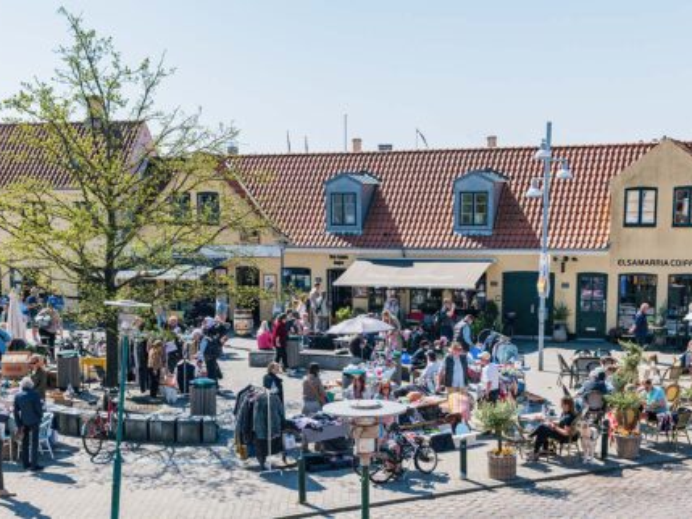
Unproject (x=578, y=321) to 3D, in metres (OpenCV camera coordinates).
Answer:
(7.38, 1.97, 26.46)

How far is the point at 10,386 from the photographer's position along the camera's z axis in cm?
1888

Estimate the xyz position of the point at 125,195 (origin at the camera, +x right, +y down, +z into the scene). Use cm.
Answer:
(-468, -135, 1776)

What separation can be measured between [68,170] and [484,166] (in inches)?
625

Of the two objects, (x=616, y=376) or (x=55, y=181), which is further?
(x=55, y=181)

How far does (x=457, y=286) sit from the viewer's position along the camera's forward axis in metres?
25.4

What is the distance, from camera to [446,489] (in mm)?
13184

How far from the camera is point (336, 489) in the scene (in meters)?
13.2

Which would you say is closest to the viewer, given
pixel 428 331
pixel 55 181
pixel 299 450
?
pixel 299 450

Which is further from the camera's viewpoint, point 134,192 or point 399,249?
point 399,249

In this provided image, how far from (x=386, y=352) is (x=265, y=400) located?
7.71 metres

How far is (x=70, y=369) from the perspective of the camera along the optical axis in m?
19.4

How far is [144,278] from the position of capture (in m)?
18.4

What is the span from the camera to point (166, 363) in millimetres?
19429

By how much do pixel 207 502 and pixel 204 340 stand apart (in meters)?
6.60

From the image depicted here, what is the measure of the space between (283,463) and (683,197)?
54.9 ft

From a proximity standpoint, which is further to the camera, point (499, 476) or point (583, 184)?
point (583, 184)

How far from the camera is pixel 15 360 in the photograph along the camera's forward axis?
19.4m

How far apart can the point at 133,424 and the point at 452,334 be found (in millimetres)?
11072

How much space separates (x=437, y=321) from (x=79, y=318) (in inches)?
434

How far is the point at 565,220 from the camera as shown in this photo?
26.9m

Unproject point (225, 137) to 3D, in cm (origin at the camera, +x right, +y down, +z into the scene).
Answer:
(-261, -263, 1810)

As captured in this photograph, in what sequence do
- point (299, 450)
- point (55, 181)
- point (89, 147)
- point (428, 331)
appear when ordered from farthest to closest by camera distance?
1. point (55, 181)
2. point (428, 331)
3. point (89, 147)
4. point (299, 450)
